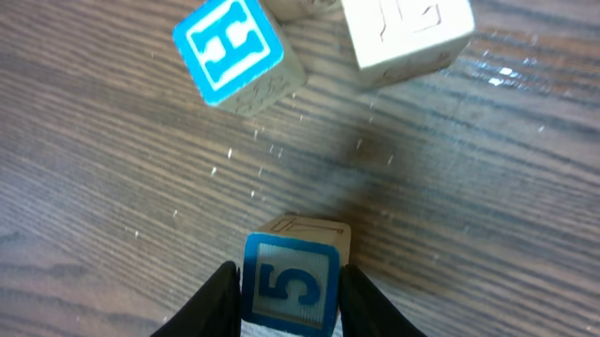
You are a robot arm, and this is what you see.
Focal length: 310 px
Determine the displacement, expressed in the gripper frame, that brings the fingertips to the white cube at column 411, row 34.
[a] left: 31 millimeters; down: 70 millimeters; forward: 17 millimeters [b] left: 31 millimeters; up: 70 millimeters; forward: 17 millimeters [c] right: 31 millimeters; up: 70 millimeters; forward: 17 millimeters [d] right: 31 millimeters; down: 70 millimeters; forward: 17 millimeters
[c]
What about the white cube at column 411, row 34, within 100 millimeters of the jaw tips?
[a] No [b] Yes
[b]
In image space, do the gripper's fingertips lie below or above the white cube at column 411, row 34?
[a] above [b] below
[b]
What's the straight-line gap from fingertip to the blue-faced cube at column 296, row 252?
15 millimeters
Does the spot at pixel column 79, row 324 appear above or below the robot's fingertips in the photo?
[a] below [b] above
[a]
